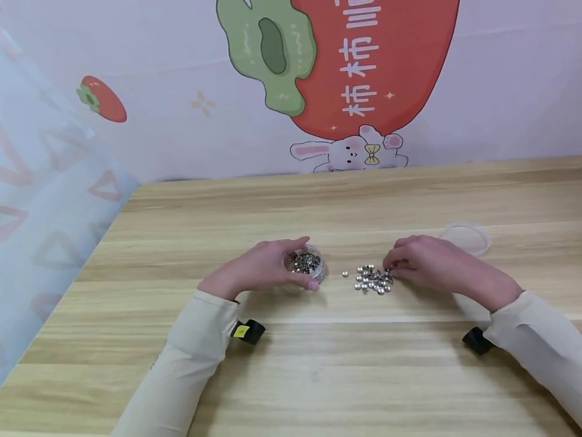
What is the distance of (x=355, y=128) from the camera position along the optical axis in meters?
0.53

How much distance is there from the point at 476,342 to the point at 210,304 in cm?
31.0

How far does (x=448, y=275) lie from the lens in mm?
312

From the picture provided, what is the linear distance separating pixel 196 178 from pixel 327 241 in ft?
1.18

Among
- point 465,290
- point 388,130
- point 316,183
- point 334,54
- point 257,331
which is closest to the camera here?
point 465,290

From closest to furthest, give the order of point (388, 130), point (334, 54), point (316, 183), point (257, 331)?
point (257, 331)
point (334, 54)
point (388, 130)
point (316, 183)

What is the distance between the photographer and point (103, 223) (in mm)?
647

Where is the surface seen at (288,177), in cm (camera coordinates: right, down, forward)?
(-0.4, -10.0, 63.5)

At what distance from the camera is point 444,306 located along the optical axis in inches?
14.98

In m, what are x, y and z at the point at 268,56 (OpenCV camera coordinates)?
(-0.033, -0.279, 0.448)

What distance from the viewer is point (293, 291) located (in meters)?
0.44

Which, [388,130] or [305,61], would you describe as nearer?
[305,61]

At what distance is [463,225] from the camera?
0.46 m

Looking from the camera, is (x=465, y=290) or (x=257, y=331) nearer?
(x=465, y=290)

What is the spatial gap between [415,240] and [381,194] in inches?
7.69

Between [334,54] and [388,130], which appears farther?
[388,130]

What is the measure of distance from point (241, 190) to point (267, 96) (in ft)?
0.71

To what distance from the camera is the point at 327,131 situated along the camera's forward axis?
0.55 metres

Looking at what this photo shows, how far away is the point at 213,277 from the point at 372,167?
41.2 centimetres

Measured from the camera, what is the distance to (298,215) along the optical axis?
0.54 metres

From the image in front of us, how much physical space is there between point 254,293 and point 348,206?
0.790 feet

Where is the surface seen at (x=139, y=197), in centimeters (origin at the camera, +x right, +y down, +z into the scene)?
(-32.8, -5.0, 66.2)

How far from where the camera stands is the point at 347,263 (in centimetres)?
45.3
